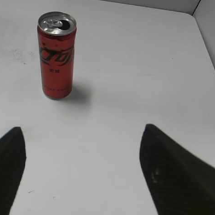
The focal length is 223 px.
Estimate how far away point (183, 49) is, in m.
0.52
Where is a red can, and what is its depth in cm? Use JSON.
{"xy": [56, 55], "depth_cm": 31.5}
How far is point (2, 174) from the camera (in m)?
0.09
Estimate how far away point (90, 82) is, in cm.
43.0
